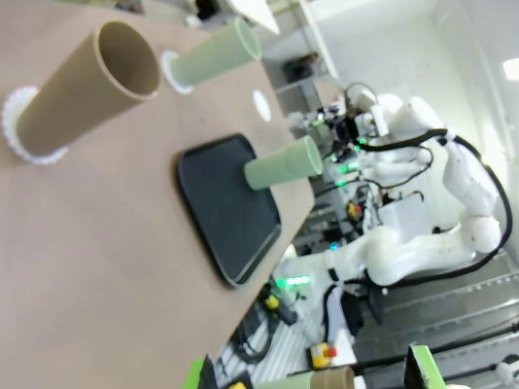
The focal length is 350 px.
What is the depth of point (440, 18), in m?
4.203
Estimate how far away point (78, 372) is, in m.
0.308
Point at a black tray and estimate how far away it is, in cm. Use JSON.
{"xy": [236, 219], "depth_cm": 70.4}
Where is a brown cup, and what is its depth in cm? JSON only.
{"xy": [87, 97], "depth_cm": 25.3}
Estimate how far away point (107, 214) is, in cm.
40.7
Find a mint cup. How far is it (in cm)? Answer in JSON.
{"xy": [296, 161], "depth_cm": 73.8}
